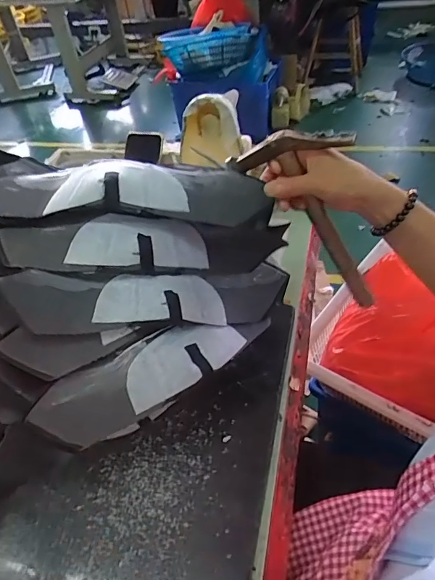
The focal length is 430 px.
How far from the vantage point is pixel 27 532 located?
422 millimetres

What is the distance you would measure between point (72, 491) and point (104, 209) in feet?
0.971

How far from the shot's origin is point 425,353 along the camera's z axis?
0.727m

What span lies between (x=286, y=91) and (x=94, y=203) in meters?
2.591

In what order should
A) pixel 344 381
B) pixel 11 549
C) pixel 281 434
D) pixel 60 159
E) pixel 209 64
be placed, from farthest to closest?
pixel 209 64 → pixel 60 159 → pixel 344 381 → pixel 281 434 → pixel 11 549

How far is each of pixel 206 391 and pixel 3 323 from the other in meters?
0.237

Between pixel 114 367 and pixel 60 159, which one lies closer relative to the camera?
pixel 114 367

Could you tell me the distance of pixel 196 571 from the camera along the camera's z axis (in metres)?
0.387

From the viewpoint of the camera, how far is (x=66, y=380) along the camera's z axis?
1.381 ft

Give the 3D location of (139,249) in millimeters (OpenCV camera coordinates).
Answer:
(-79, -41, 430)

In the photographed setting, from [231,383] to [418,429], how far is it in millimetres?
325

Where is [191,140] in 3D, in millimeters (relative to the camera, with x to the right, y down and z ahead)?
(-43, -247, 703)

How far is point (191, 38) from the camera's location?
2.316 metres

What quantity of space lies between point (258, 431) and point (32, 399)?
24.1 cm

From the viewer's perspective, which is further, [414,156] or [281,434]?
[414,156]

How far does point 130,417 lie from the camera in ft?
1.383

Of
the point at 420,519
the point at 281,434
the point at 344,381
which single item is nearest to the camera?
the point at 420,519

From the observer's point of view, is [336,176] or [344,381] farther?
[344,381]

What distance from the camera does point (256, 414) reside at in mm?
494

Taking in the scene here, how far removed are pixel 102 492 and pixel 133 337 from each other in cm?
16.6

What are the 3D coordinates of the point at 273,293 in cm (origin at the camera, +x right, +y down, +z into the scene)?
(7.1, 0.5, 53.6)

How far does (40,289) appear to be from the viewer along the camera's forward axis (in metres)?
0.429

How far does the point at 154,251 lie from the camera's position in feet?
1.448
